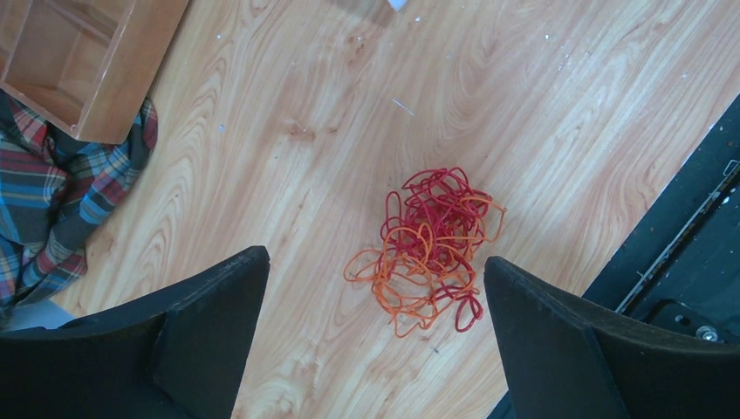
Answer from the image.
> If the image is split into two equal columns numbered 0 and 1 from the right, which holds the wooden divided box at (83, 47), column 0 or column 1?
Column 1
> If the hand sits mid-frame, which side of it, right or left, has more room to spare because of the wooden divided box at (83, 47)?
Right
